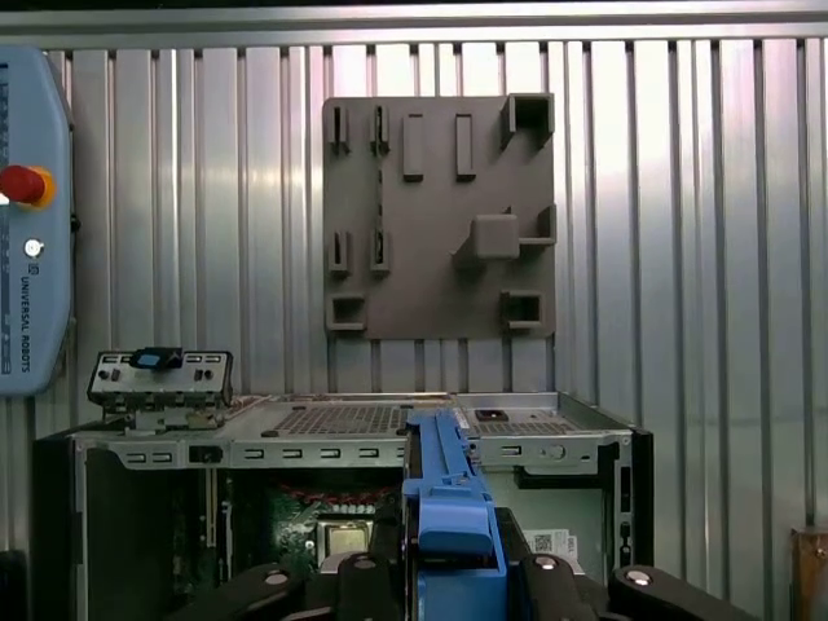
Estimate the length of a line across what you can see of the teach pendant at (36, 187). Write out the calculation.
True size ~ 28.6 cm
Opposite edges: (36, 49), (36, 392)
Size in the image = 392 - 49 = 343 px
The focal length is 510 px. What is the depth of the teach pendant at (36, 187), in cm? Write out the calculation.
Depth = focal length * true size / size in the image = 510 * 28.6 / 343 = 42.5 cm
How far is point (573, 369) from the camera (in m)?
0.466
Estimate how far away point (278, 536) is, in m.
0.445
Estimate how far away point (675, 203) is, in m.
0.468
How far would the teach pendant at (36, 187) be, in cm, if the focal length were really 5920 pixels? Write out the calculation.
Depth = focal length * true size / size in the image = 5920 * 28.6 / 343 = 493.6 cm
